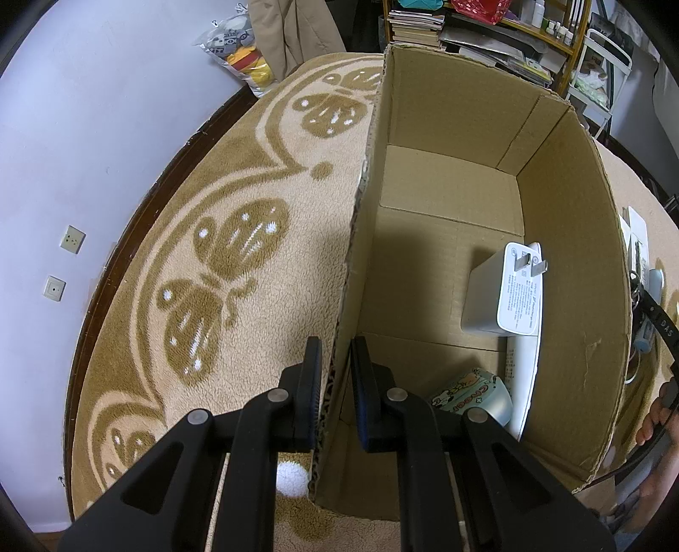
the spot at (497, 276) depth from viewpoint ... 129 mm
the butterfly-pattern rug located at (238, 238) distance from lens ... 237 mm
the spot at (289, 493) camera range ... 157 mm
